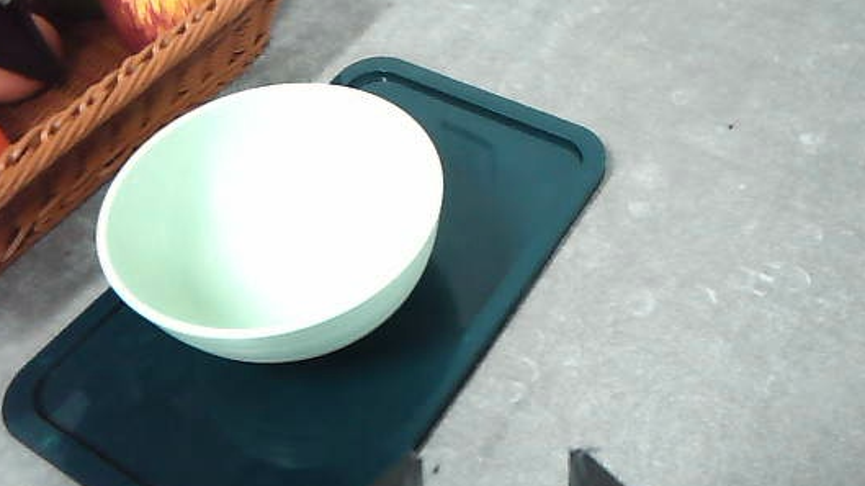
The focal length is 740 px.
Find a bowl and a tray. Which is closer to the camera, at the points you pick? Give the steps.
Bowl: at (267, 228), depth ≈ 33.8 cm
Tray: at (229, 457), depth ≈ 29.3 cm
Comparison: 29.3 < 33.8
Answer: tray
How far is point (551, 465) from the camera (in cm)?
29.1
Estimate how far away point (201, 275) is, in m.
0.315
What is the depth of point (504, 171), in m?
0.376
